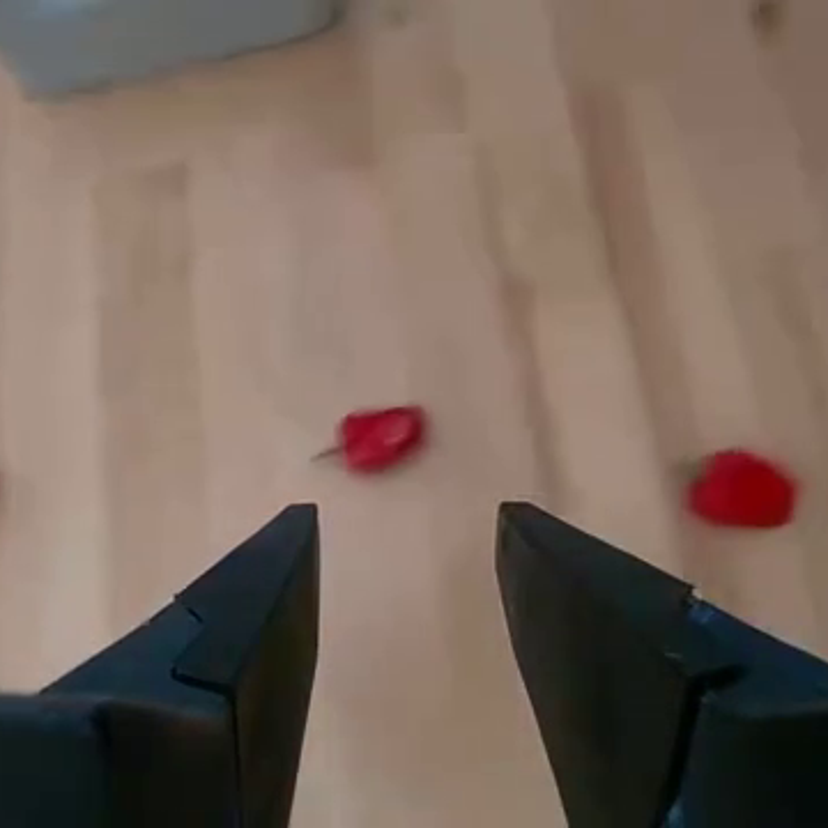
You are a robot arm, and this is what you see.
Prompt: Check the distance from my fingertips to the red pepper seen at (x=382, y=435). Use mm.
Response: approximately 188 mm

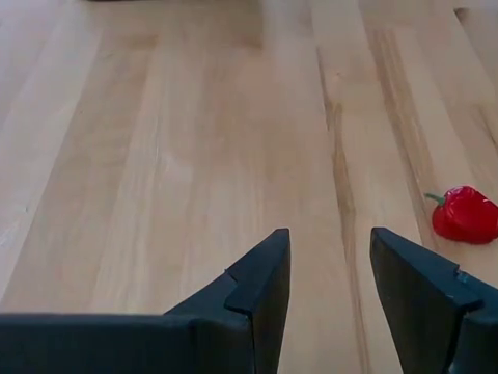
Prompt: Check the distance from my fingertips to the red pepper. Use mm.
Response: approximately 115 mm

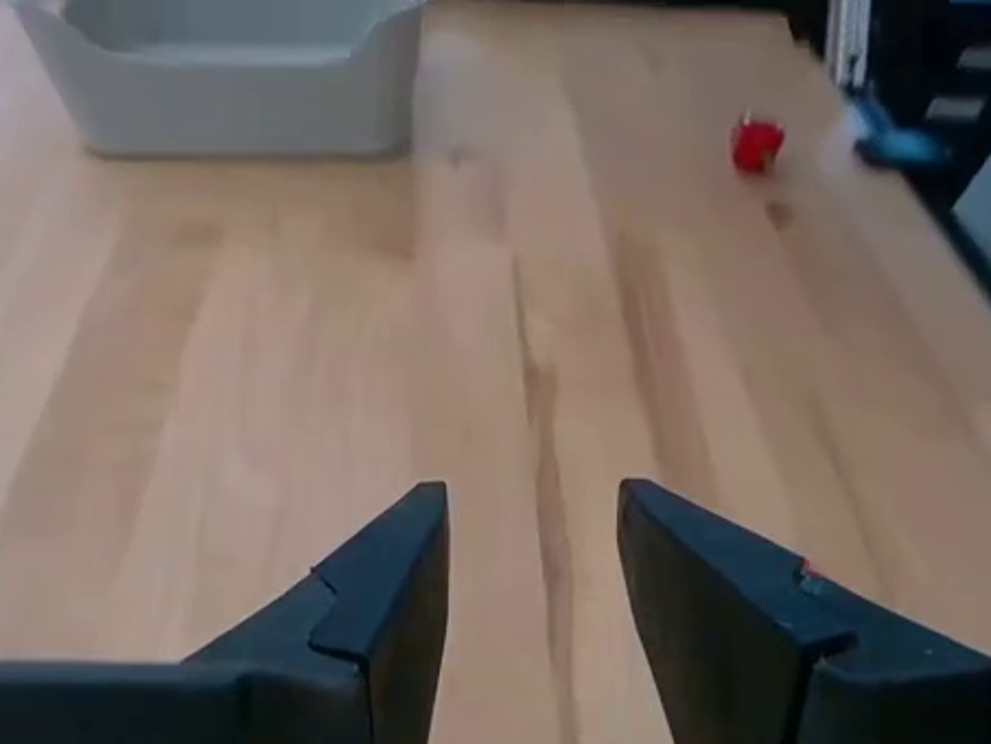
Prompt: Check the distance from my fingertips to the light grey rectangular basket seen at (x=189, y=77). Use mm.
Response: approximately 318 mm

